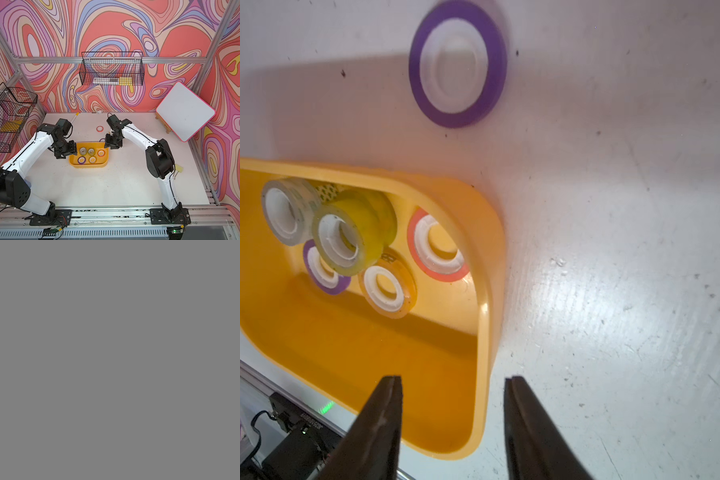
In the gripper's forward direction, the gap from the tips to the purple roll located at (457, 62) measures 4.2 in.
Aligning the claw with the purple roll located at (457, 62) in the gripper's frame takes 0.1 in to the left and 4.1 in up.
